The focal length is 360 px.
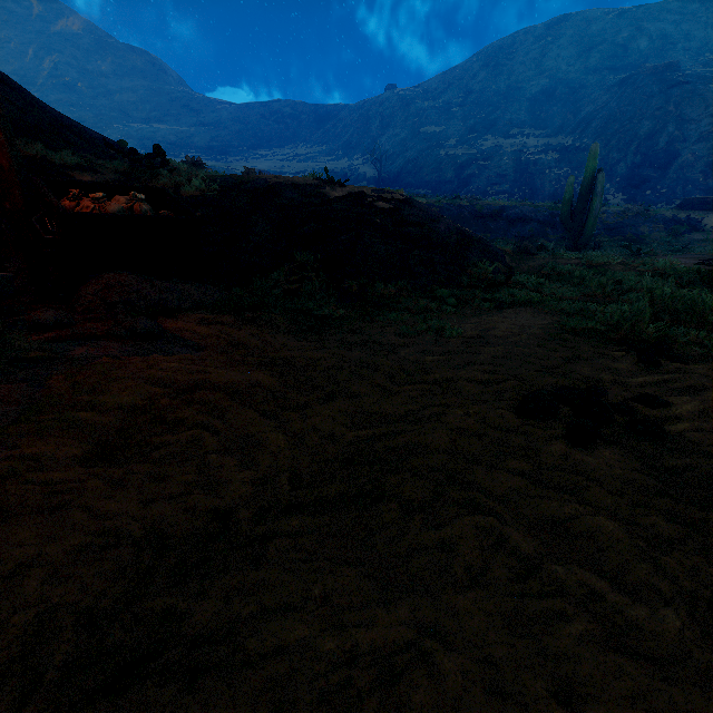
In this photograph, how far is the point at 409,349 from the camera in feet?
10.9

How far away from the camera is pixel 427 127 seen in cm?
6300

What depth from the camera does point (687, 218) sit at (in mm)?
21891

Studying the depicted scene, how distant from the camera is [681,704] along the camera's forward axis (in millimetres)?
724

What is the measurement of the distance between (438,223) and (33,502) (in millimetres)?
8069

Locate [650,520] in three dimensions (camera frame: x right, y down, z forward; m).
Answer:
(1.00, 0.56, 1.22)

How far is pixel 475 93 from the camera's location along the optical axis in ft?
227

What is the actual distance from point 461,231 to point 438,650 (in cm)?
889

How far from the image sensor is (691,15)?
56.4 metres

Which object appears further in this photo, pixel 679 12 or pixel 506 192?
pixel 679 12

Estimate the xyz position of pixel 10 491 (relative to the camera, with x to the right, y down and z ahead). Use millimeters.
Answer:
(-1316, 515, 1356)

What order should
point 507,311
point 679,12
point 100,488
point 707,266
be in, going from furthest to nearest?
1. point 679,12
2. point 707,266
3. point 507,311
4. point 100,488

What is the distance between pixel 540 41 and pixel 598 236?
76.5 metres

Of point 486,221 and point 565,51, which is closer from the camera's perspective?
point 486,221

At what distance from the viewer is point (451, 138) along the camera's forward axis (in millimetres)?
58969

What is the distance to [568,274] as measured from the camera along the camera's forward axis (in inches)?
334

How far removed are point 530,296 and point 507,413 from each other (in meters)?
4.02

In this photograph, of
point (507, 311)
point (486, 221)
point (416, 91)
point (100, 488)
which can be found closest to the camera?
point (100, 488)

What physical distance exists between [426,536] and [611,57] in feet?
281

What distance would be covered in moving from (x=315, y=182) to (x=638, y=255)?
36.3ft

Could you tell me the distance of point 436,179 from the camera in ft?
164

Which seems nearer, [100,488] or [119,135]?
[100,488]

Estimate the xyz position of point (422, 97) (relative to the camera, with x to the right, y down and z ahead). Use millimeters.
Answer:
(13992, -54674, 75250)
